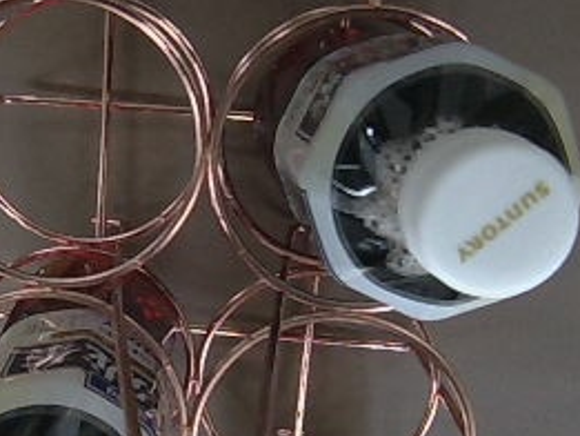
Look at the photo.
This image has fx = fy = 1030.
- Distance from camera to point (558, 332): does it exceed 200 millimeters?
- yes
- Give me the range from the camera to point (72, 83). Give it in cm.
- 40.4 centimeters, roughly.
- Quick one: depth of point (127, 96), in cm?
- Around 40.4 centimeters.
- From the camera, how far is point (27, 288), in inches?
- Point (27, 288) sits about 14.8 inches away.
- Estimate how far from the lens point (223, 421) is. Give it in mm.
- That's 433 millimeters.
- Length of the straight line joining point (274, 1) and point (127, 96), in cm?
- Straight line: 6.6 centimeters.
